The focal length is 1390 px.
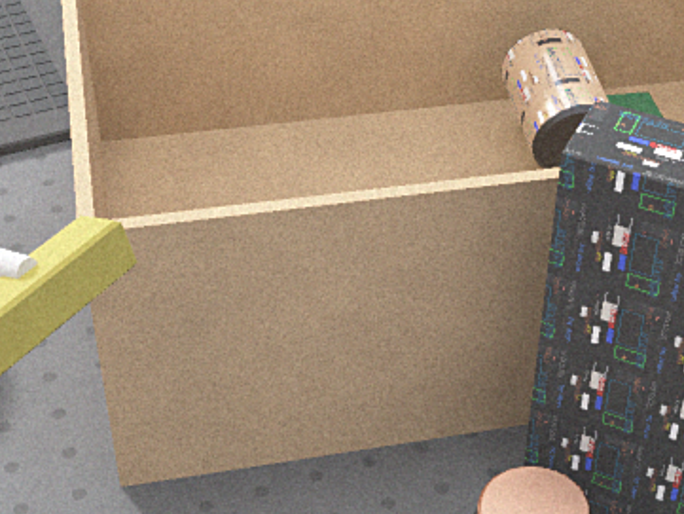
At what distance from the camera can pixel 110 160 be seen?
1.21 metres

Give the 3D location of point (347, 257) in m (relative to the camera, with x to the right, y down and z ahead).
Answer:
(0.004, 0.000, 0.846)

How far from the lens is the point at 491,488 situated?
0.79 metres

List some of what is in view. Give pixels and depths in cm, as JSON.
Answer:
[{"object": "can", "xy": [550, 90], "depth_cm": 111.8}]

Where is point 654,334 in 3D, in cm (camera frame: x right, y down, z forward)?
(18.1, 4.5, 79.5)

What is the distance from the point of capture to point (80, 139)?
2.842 ft

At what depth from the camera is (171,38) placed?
3.863 ft

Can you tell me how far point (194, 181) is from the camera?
1189 millimetres

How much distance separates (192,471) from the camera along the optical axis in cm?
94.5

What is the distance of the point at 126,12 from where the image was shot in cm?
115.4

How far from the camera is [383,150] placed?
1.22 metres
